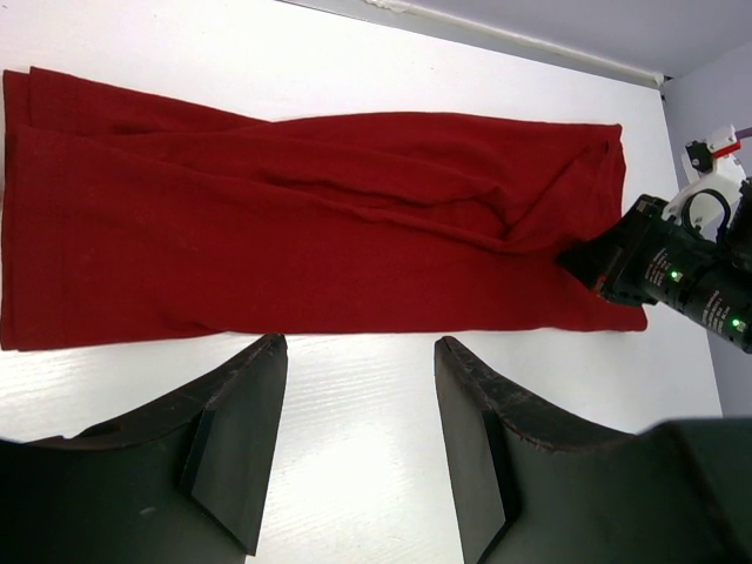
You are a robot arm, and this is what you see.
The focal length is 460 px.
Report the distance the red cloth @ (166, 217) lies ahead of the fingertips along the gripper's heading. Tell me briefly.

The axial distance from the jaws to the red cloth @ (166, 217) is 0.154 m.

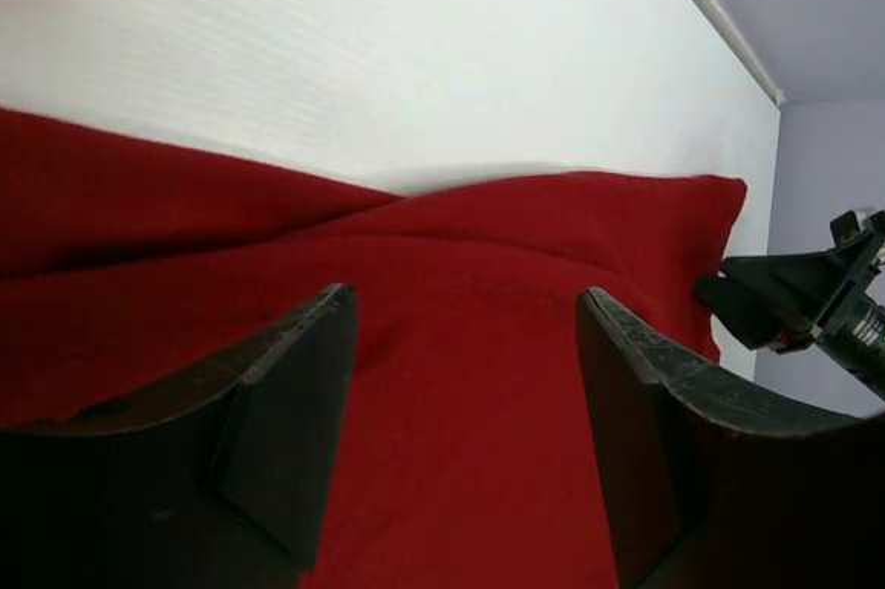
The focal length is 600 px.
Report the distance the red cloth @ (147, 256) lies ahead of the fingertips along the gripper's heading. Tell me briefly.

The axial distance from the jaws to the red cloth @ (147, 256) is 0.020 m.

